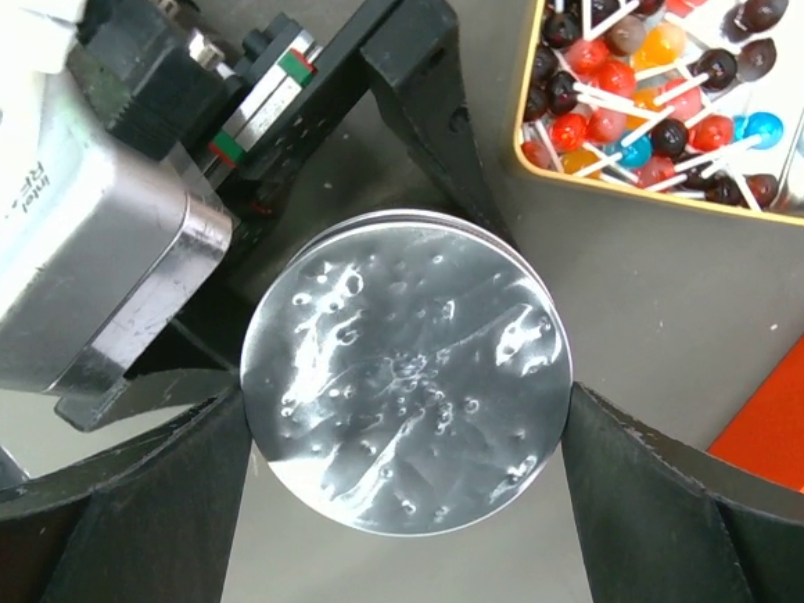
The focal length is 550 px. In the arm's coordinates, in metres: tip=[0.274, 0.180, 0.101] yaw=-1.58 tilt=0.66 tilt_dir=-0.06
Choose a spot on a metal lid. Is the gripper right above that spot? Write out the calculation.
Metal lid: pixel (405, 362)
Going straight down, the gripper lands at: (409, 395)
Offset right in the image ≈ -0.002 m
Offset up in the image ≈ 0.014 m
Image right, in the arm's axes = (cos(yaw), sin(yaw)) = (cos(-1.58), sin(-1.58)) = (-0.009, -1.000)
Image up, in the arm's axes = (-sin(yaw), cos(yaw)) = (1.000, -0.009)
Move = offset right × image right + offset up × image up = -0.002 × (-0.009, -1.000) + 0.014 × (1.000, -0.009) = (0.014, 0.002) m
New position = tip + move = (0.274, 0.180) + (0.014, 0.002) = (0.288, 0.182) m
Length of the move = √(0.014² + 0.002²) = 0.014 m
Lined up (within 0.02 m)? 0.014 < 0.02, so yes
